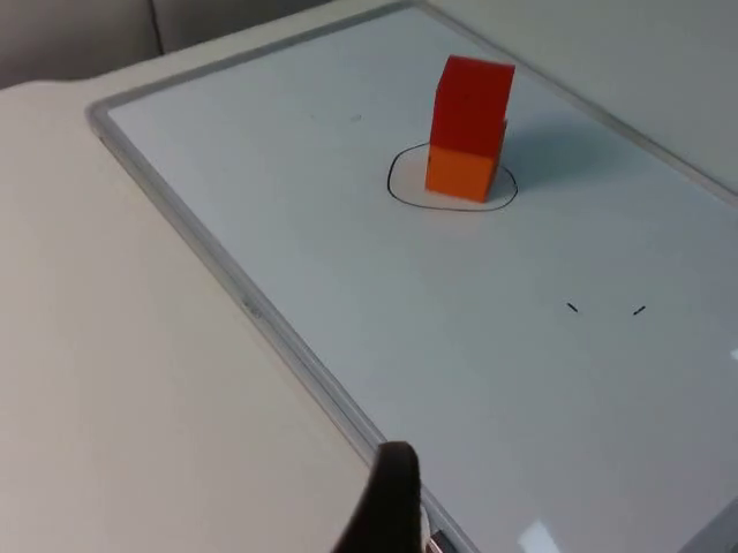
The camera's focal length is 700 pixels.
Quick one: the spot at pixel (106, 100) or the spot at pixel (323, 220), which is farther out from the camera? the spot at pixel (106, 100)
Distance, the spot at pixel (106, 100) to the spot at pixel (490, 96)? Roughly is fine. 36cm
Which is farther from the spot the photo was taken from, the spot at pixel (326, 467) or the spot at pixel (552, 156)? the spot at pixel (552, 156)
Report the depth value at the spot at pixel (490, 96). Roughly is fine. 50cm
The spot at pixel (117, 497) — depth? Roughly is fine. 40cm
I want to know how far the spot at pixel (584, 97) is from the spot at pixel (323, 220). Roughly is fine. 31cm
